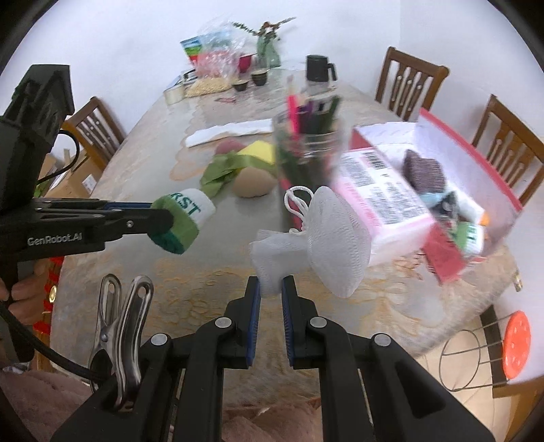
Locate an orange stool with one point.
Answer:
[516, 343]

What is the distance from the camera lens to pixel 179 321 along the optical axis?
0.637 feet

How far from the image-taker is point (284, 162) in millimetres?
160

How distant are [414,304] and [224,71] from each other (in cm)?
87.7

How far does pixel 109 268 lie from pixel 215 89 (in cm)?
70.0

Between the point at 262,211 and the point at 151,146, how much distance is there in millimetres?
392

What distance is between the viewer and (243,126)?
16.44 inches

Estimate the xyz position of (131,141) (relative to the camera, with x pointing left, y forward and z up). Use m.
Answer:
(0.437, 0.498, 0.268)

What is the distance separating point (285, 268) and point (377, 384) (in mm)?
77

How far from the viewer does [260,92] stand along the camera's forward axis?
586mm

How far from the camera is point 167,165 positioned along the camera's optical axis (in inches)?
14.67

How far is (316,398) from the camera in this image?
0.140 meters

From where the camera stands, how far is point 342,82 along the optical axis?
2.092ft

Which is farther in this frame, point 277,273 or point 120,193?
point 120,193

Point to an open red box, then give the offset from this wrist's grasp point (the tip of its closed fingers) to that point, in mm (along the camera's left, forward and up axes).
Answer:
(442,177), offset (-235, 84, 107)

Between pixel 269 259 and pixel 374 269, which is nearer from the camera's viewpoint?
pixel 269 259

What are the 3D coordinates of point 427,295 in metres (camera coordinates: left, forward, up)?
(-0.176, 0.180, -0.077)

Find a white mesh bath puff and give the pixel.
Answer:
(335,238)

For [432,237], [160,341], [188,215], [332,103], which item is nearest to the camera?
[160,341]

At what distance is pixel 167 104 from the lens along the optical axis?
668 millimetres

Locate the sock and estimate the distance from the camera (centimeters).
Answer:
[185,217], 15.7 centimeters
